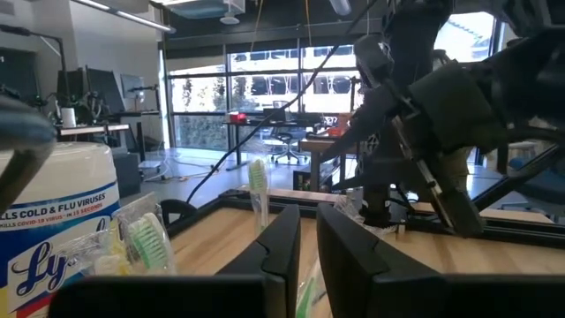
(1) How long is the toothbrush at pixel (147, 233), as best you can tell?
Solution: 3.2 centimetres.
